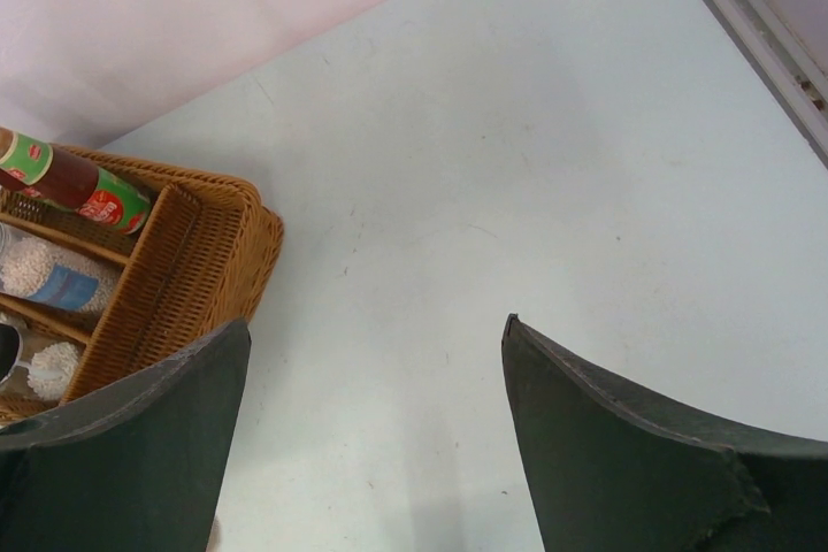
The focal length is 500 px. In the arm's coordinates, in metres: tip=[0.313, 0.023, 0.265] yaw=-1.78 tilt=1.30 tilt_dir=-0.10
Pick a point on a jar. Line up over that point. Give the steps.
Jar: pixel (0, 259)
Going straight down, the gripper lands at: (504, 418)
Error right in the picture ≈ -0.393 m
Error up in the picture ≈ 0.133 m
Picture right, in the arm's axes = (cos(yaw), sin(yaw)) = (cos(-1.78), sin(-1.78)) = (-0.208, -0.978)
Picture up, in the arm's axes = (-sin(yaw), cos(yaw)) = (0.978, -0.208)
Move = error right * picture right + error up * picture up = -0.393 * (-0.208, -0.978) + 0.133 * (0.978, -0.208) = (0.212, 0.357) m
Goal = tip + move = (0.313, 0.023) + (0.212, 0.357) = (0.525, 0.380) m
Length of the move = sqrt(0.212^2 + 0.357^2) = 0.415 m
Lined up to begin with (within 0.02 m)? 0.415 >= 0.02, so no
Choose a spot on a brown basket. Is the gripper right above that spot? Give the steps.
Brown basket: pixel (197, 263)
Going straight down, the gripper lands at: (504, 418)
Error right in the picture ≈ -0.301 m
Error up in the picture ≈ 0.168 m
Picture right, in the arm's axes = (cos(yaw), sin(yaw)) = (cos(-1.78), sin(-1.78)) = (-0.208, -0.978)
Picture up, in the arm's axes = (-sin(yaw), cos(yaw)) = (0.978, -0.208)
Move = error right * picture right + error up * picture up = -0.301 * (-0.208, -0.978) + 0.168 * (0.978, -0.208) = (0.227, 0.259) m
Goal = tip + move = (0.313, 0.023) + (0.227, 0.259) = (0.540, 0.282) m
Length of the move = sqrt(0.227^2 + 0.259^2) = 0.344 m
Lined up (within 0.02 m)? 0.344 >= 0.02, so no
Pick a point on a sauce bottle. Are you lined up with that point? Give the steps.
Sauce bottle: pixel (64, 177)
Going straight down, the gripper lands at: (504, 418)
Error right in the picture ≈ -0.369 m
Error up in the picture ≈ 0.222 m
Picture right, in the arm's axes = (cos(yaw), sin(yaw)) = (cos(-1.78), sin(-1.78)) = (-0.208, -0.978)
Picture up, in the arm's axes = (-sin(yaw), cos(yaw)) = (0.978, -0.208)
Move = error right * picture right + error up * picture up = -0.369 * (-0.208, -0.978) + 0.222 * (0.978, -0.208) = (0.294, 0.315) m
Goal = tip + move = (0.313, 0.023) + (0.294, 0.315) = (0.607, 0.338) m
Length of the move = sqrt(0.294^2 + 0.315^2) = 0.431 m
Lined up (within 0.02 m)? 0.431 >= 0.02, so no
